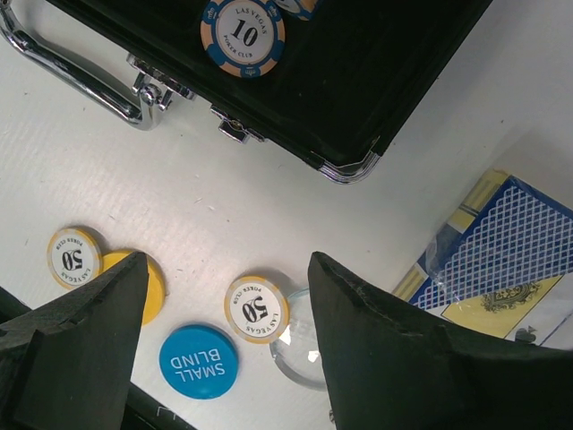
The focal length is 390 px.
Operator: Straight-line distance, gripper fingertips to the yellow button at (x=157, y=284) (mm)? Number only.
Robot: 97
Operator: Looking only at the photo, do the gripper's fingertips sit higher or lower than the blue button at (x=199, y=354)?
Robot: higher
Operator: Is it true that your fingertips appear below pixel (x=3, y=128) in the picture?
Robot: yes
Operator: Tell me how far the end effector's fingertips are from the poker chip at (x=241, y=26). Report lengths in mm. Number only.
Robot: 104
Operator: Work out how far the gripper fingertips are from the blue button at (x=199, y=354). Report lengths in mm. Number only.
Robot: 113
